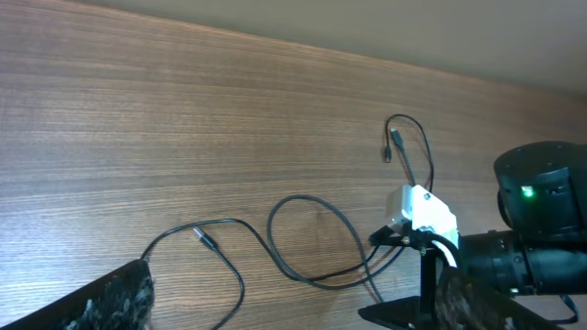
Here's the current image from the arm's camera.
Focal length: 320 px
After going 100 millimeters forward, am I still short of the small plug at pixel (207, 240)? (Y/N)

Y

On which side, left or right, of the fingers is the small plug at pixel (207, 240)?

My answer: left.

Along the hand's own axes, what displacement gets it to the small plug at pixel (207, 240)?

Go 98 millimeters to the left, 151 millimeters down and 202 millimeters forward.

